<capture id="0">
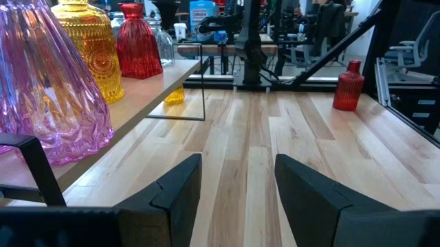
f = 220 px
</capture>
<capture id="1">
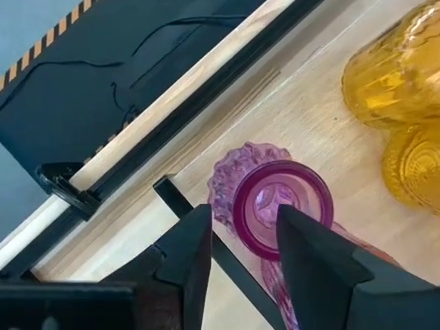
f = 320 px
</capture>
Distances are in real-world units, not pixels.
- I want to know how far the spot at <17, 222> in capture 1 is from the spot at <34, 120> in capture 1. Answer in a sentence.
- My estimate is 15.0 inches.
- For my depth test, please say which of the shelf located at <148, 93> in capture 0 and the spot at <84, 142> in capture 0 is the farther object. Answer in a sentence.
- The shelf located at <148, 93> in capture 0 is further away.
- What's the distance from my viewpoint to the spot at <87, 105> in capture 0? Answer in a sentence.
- I'd say 6.3 inches.
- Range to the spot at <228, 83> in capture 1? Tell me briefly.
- Roughly 14.7 inches.
